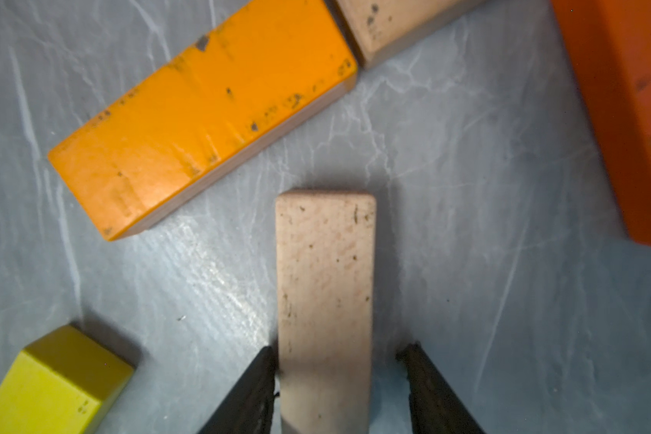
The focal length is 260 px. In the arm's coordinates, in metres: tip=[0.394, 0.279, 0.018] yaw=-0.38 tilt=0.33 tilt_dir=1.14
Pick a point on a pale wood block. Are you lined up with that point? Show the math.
Pale wood block: at (326, 222)
Where the gripper would land: (344, 361)
Error right in the picture ≈ -0.006 m
Error up in the picture ≈ 0.050 m
Picture right, in the arm's axes = (cos(yaw), sin(yaw)) = (cos(-0.38), sin(-0.38)) = (0.929, -0.371)
Picture up, in the arm's axes = (-sin(yaw), cos(yaw)) = (0.371, 0.929)
Move = error right × picture right + error up × picture up = -0.006 × (0.929, -0.371) + 0.050 × (0.371, 0.929) = (0.013, 0.049) m
Goal = tip + move = (0.394, 0.279) + (0.013, 0.049) = (0.407, 0.328) m
Distance to move = √(0.013² + 0.049²) = 0.051 m
Lined up (within 0.02 m)? 0.051 ≥ 0.02, so no
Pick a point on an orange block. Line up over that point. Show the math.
Orange block: at (642, 36)
Where the gripper would land: (344, 361)
Error right in the picture ≈ 0.077 m
Error up in the picture ≈ 0.098 m
Picture right, in the arm's axes = (cos(yaw), sin(yaw)) = (cos(-0.38), sin(-0.38)) = (0.929, -0.371)
Picture up, in the arm's axes = (-sin(yaw), cos(yaw)) = (0.371, 0.929)
Move = error right × picture right + error up × picture up = 0.077 × (0.929, -0.371) + 0.098 × (0.371, 0.929) = (0.108, 0.062) m
Goal = tip + move = (0.394, 0.279) + (0.108, 0.062) = (0.502, 0.341) m
Distance to move = √(0.108² + 0.062²) = 0.125 m
Lined up to begin with (within 0.02 m)? 0.125 ≥ 0.02, so no
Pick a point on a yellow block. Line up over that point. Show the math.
Yellow block: at (272, 66)
Where the gripper would land: (344, 361)
Error right in the picture ≈ -0.021 m
Error up in the picture ≈ 0.090 m
Picture right, in the arm's axes = (cos(yaw), sin(yaw)) = (cos(-0.38), sin(-0.38)) = (0.929, -0.371)
Picture up, in the arm's axes = (-sin(yaw), cos(yaw)) = (0.371, 0.929)
Move = error right × picture right + error up × picture up = -0.021 × (0.929, -0.371) + 0.090 × (0.371, 0.929) = (0.014, 0.091) m
Goal = tip + move = (0.394, 0.279) + (0.014, 0.091) = (0.408, 0.370) m
Distance to move = √(0.014² + 0.091²) = 0.092 m
Lined up to begin with (within 0.02 m)? 0.092 ≥ 0.02, so no
